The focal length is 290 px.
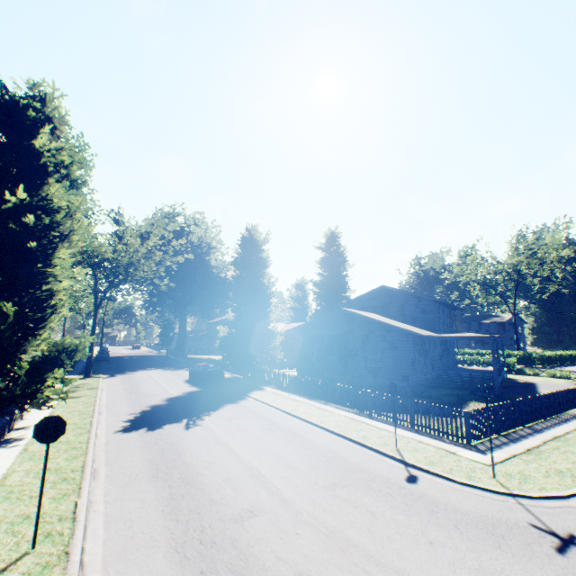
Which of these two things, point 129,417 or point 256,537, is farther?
point 129,417

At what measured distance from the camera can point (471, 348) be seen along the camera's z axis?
242 ft

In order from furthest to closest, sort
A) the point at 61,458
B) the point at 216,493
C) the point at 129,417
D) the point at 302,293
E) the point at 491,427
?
the point at 302,293
the point at 129,417
the point at 491,427
the point at 61,458
the point at 216,493

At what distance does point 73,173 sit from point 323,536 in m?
19.0

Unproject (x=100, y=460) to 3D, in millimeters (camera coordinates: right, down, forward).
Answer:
(-6164, 5662, 9461)

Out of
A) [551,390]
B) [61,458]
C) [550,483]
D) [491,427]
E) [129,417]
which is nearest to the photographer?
[550,483]

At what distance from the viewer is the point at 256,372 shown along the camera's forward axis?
2716cm

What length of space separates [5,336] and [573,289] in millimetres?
108450

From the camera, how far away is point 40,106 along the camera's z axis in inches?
563

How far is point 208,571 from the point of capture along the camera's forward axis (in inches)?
198

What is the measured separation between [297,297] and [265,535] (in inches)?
2255

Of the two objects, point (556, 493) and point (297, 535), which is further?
point (556, 493)

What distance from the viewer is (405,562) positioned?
5230 mm

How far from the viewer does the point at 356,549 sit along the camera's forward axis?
5555mm

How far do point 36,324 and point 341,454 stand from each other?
14025mm

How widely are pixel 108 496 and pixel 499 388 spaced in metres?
27.4

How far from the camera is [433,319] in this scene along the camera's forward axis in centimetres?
2961

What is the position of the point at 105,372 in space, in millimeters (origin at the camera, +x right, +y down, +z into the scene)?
(-20646, 9533, 32625)

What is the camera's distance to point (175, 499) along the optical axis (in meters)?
7.20

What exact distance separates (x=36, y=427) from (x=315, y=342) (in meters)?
22.1

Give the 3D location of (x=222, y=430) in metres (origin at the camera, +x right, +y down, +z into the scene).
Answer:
(-2.85, 6.24, 12.59)

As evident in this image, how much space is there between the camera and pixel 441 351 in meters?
30.5
